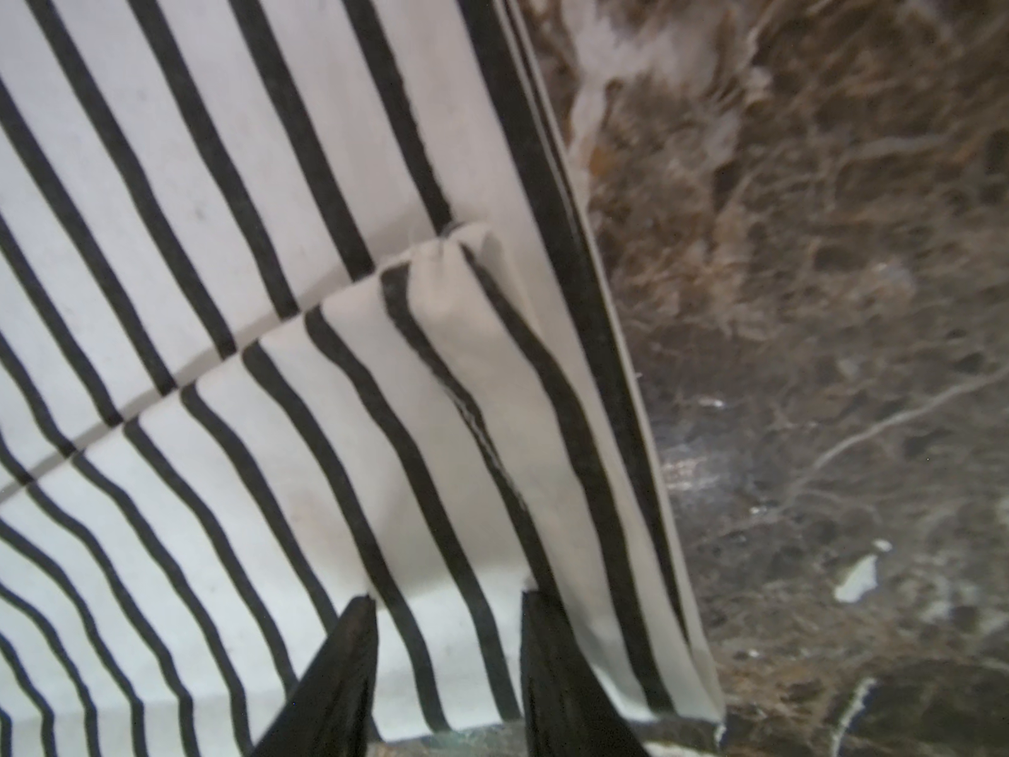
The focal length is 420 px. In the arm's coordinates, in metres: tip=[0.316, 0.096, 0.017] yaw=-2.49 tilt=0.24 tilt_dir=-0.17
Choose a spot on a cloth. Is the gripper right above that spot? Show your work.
Cloth: at (148, 190)
Going straight down, the gripper lands at: (455, 592)
Offset right in the image ≈ -0.061 m
Offset up in the image ≈ 0.084 m
Image right, in the arm's axes = (cos(yaw), sin(yaw)) = (cos(-2.49), sin(-2.49)) = (-0.795, -0.606)
Image up, in the arm's axes = (-sin(yaw), cos(yaw)) = (0.606, -0.795)
Move = offset right · image right + offset up · image up = -0.061 · (-0.795, -0.606) + 0.084 · (0.606, -0.795) = (0.099, -0.030) m
Goal = tip + move = (0.316, 0.096) + (0.099, -0.030) = (0.415, 0.066) m
Length of the move = √(0.099² + (-0.030)²) = 0.103 m
Lined up (within 0.02 m)? 0.103 ≥ 0.02, so no
